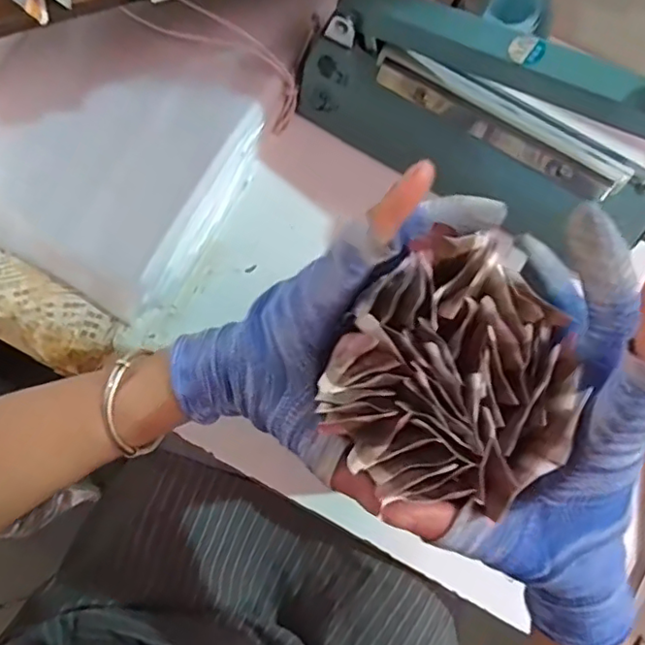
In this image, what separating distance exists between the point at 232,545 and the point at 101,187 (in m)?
0.32

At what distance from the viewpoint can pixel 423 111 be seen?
0.49 m

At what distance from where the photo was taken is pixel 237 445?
475mm

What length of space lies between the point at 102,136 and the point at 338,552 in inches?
15.96

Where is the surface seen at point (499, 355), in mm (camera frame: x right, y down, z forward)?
(68, 13, 225)

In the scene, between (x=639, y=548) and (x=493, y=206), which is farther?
(x=639, y=548)

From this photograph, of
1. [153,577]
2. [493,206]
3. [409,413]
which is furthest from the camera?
[153,577]

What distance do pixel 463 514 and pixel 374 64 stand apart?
37.5cm

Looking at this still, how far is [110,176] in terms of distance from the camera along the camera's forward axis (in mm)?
484

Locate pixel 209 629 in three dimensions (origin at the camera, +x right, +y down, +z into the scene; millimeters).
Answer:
(-92, 250, 460)

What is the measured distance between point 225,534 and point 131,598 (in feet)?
0.29

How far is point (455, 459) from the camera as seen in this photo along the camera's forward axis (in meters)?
0.21

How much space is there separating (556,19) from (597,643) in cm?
52.7

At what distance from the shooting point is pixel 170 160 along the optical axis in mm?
484

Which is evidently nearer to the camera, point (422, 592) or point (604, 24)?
point (422, 592)

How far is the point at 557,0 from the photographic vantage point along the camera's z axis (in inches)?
21.29

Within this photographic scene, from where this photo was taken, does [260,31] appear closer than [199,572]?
No

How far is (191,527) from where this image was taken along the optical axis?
472 mm

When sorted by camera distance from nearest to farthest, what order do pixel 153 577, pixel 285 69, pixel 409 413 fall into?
pixel 409 413 → pixel 153 577 → pixel 285 69

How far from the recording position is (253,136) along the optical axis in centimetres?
50.7

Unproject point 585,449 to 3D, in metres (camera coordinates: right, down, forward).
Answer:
(0.097, 0.047, 0.216)

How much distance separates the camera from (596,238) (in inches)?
8.74

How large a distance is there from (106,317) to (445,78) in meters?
0.34
